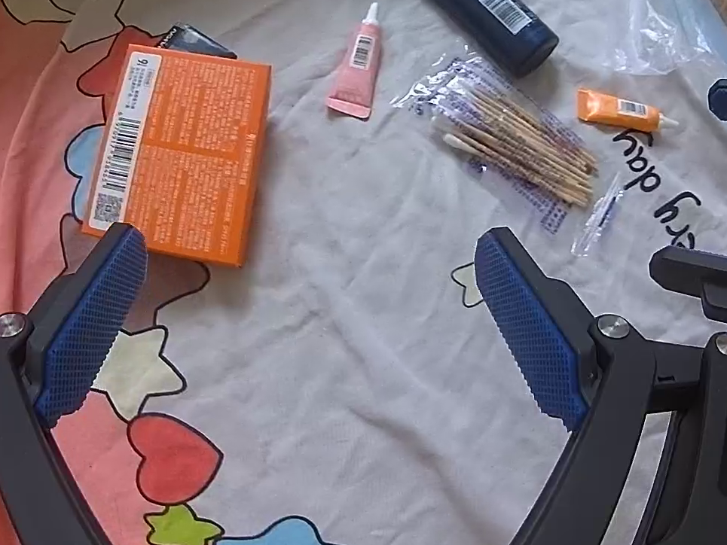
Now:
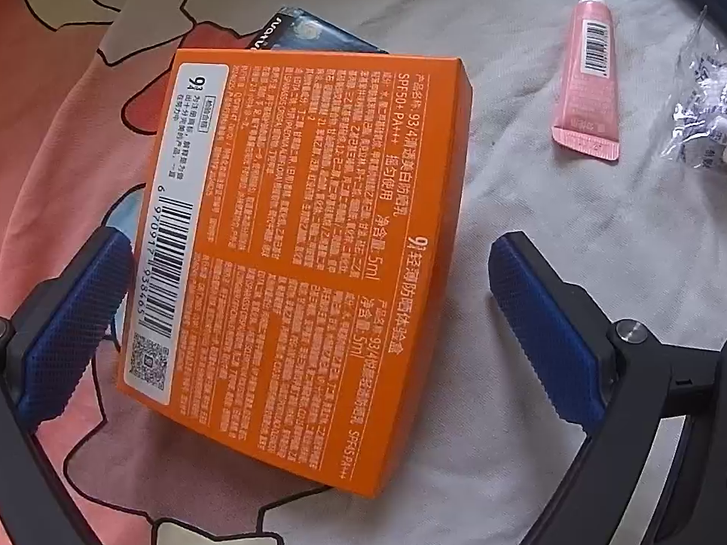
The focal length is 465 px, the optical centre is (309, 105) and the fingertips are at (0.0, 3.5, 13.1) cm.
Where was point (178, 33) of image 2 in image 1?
[114, 32]
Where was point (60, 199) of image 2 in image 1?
[39, 136]
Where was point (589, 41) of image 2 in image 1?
[358, 48]
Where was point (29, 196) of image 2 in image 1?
[20, 135]
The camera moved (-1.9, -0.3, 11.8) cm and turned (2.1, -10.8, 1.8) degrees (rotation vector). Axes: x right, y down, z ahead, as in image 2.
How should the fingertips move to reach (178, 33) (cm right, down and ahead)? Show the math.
Match in image 1: (114, 32)
Lens distortion: too large to triangulate
Estimated depth ~ 20.2 cm
Right of the camera ~ -5.9 cm
Down from the camera ~ -3.2 cm
Offset = (right, down, depth) - fingertips = (-5.9, -3.2, 20.2) - (0.0, 3.5, 13.1) = (-5.9, -6.7, 7.1) cm
Between the fingers? no
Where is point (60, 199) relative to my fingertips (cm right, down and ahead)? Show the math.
Match in image 1: (39, 136)
Lens distortion: too large to triangulate
Estimated depth ~ 15.8 cm
Right of the camera ~ -9.6 cm
Down from the camera ~ 3.6 cm
Offset = (right, down, depth) - fingertips = (-9.6, 3.6, 15.8) - (0.0, 3.5, 13.1) = (-9.6, 0.1, 2.7) cm
Between the fingers? no
